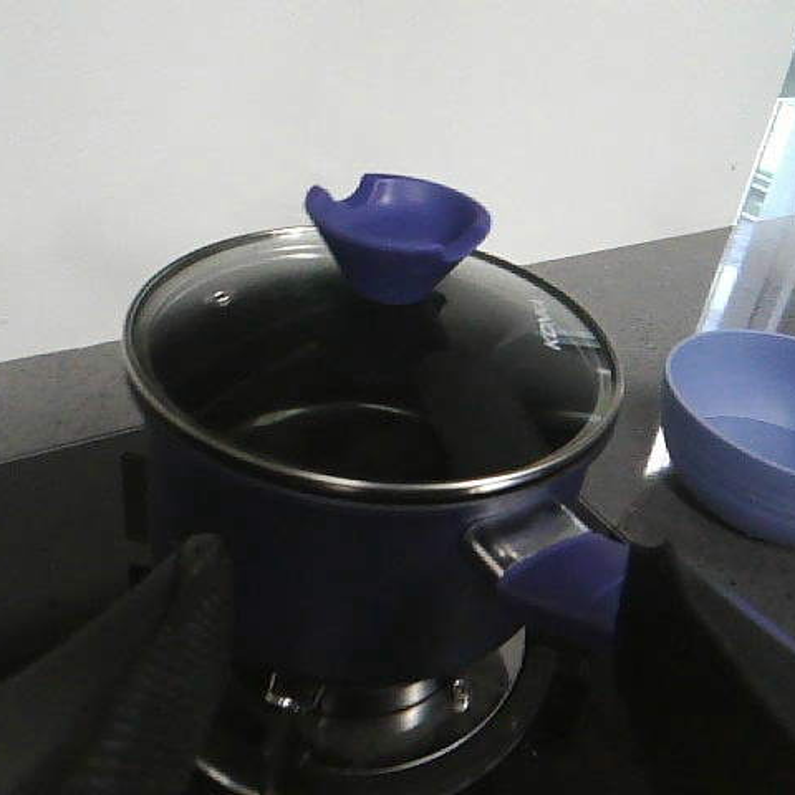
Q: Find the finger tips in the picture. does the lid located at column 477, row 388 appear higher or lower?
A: higher
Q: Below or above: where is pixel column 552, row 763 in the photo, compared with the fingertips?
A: below
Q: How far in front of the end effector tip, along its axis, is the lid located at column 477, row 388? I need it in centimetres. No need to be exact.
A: approximately 14cm
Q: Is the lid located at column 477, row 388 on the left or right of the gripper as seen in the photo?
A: right
